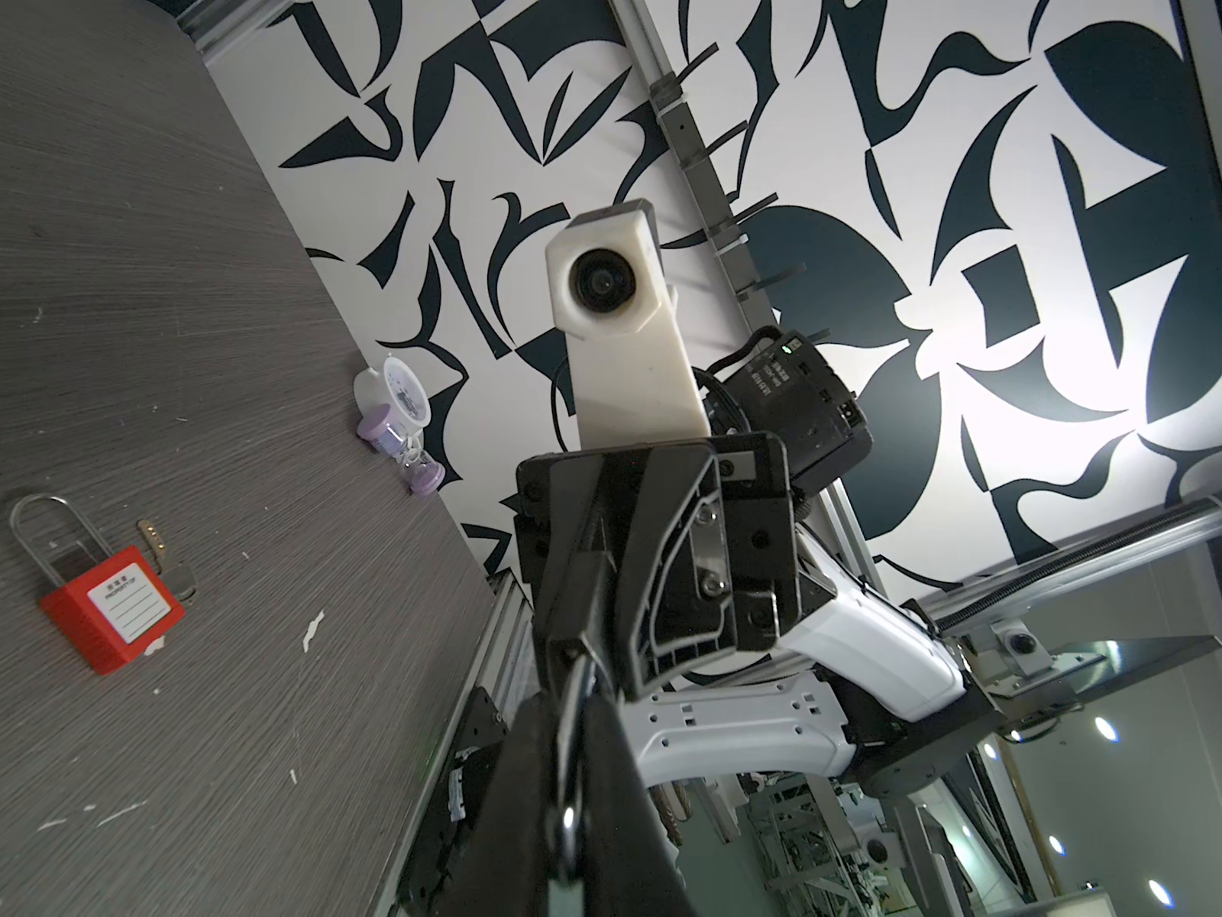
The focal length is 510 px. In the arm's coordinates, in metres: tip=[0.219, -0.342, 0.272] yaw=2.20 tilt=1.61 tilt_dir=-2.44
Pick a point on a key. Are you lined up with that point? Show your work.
Key: pixel (577, 690)
Going straight down, the gripper lands at: (556, 735)
Offset right in the image ≈ -0.003 m
Offset up in the image ≈ 0.005 m
Image right, in the arm's axes = (cos(yaw), sin(yaw)) = (cos(2.20), sin(2.20)) = (-0.589, 0.808)
Image up, in the arm's axes = (-sin(yaw), cos(yaw)) = (-0.808, -0.589)
Move = offset right · image right + offset up · image up = -0.003 · (-0.589, 0.808) + 0.005 · (-0.808, -0.589) = (-0.002, -0.005) m
Goal = tip + move = (0.219, -0.342) + (-0.002, -0.005) = (0.217, -0.347) m
Distance to move = √((-0.002)² + (-0.005)²) = 0.005 m
Lined up (within 0.02 m)? 0.005 < 0.02, so yes
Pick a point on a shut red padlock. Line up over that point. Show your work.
Shut red padlock: pixel (115, 604)
Going straight down, the gripper lands at: (556, 735)
Offset right in the image ≈ -0.034 m
Offset up in the image ≈ 0.141 m
Image right, in the arm's axes = (cos(yaw), sin(yaw)) = (cos(2.20), sin(2.20)) = (-0.589, 0.808)
Image up, in the arm's axes = (-sin(yaw), cos(yaw)) = (-0.808, -0.589)
Move = offset right · image right + offset up · image up = -0.034 · (-0.589, 0.808) + 0.141 · (-0.808, -0.589) = (-0.094, -0.111) m
Goal = tip + move = (0.219, -0.342) + (-0.094, -0.111) = (0.125, -0.453) m
Distance to move = √((-0.094)² + (-0.111)²) = 0.145 m
Already lined up (within 0.02 m)? 0.145 ≥ 0.02, so no
